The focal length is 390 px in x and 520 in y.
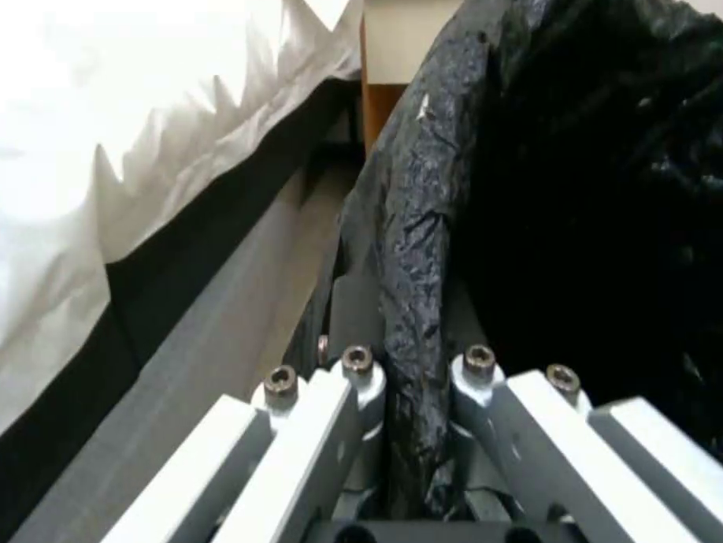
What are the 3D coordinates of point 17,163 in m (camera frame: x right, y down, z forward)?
(-0.226, -0.053, 0.246)

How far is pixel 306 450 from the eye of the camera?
0.070 m

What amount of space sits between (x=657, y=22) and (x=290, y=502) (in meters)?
0.181

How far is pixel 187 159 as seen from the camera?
424 mm

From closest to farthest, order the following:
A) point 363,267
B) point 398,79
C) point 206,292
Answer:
point 363,267 → point 206,292 → point 398,79

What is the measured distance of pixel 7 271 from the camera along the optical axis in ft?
0.804

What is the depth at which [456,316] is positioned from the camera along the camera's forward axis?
0.104 m

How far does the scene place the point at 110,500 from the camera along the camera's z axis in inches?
14.76

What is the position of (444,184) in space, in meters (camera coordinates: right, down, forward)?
(0.022, -0.018, 0.104)

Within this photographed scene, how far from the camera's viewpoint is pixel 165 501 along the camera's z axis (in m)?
0.064

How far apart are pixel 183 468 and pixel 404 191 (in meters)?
0.071

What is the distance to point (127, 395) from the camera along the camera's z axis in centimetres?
42.3

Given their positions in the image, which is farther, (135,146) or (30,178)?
(135,146)

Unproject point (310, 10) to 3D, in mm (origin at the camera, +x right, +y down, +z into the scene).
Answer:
(-82, -317, 616)

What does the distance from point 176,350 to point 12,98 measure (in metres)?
0.287

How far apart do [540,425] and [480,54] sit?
0.278 feet

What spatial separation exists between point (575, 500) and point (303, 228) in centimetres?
102.3

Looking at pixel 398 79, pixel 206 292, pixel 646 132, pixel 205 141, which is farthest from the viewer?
pixel 398 79

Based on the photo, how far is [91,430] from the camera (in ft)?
1.249

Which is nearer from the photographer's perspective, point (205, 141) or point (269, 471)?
point (269, 471)

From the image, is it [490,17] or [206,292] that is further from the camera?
[206,292]

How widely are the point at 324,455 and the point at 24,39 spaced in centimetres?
32.2

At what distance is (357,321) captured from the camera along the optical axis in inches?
4.03
